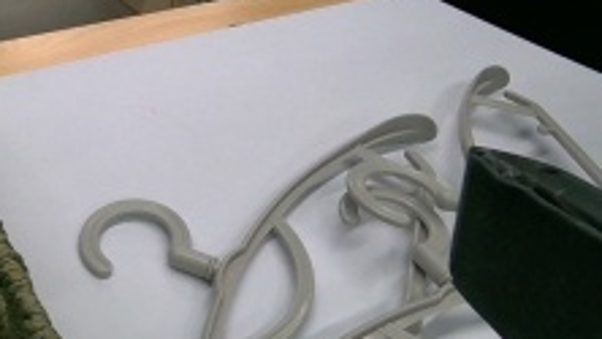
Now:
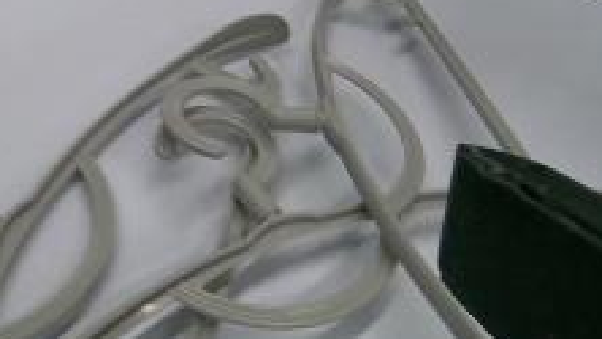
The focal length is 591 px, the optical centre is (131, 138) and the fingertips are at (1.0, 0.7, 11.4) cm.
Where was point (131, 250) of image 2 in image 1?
[326, 299]
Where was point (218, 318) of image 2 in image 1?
out of view
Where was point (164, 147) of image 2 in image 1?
[348, 214]
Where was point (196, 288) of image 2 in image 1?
[400, 329]
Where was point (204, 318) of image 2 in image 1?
out of view
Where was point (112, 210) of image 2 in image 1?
[308, 263]
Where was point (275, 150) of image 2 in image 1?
[442, 226]
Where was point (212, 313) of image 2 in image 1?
out of view
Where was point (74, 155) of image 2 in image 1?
[269, 217]
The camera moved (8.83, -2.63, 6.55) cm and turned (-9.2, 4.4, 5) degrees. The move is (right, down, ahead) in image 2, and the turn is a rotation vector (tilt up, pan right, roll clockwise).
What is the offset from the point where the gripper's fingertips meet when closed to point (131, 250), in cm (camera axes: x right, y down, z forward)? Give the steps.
In image 1: (326, 299)
Lens distortion: small
Corrected for the turn = (326, 299) rotated by (9.2, -4.4, -5) degrees = (281, 184)
Shift in x = 281 - 131 = 150 px
Pixels from centre = 281 - 131 = 150 px
Depth = (focal length * move right - pixels from centre * move ahead) / shift = (591 * 8.83 - 150 * 6.55) / 150 = (5218.53 - 982.5) / 150 = 4236.03 / 150 = 28.2 cm
Right of the camera = (x - centre x) * depth / focal length = (131 - 131) * 28.2 / 591 = 0.0 cm
Down from the camera = (y - centre y) * depth / focal length = (250 - 138) * 28.2 / 591 = 5.3 cm
From the fingertips = (right, down, depth) - fingertips = (0.0, 5.3, 28.2) - (1.0, 0.7, 11.4) = (-1.0, 4.6, 16.8) cm
Between the fingers? no
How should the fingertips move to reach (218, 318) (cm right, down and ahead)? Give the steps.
In image 1: out of view, so can't triangulate
Estimated depth ~ 24.2 cm
Right of the camera = (x - centre x) * depth / focal length = (218 - 131) * 24.2 / 591 = 3.6 cm
Down from the camera = (y - centre y) * depth / focal length = (318 - 138) * 24.2 / 591 = 7.4 cm
From the fingertips = (right, down, depth) - fingertips = (3.6, 7.4, 24.2) - (1.0, 0.7, 11.4) = (2.6, 6.7, 12.8) cm
Between the fingers? no
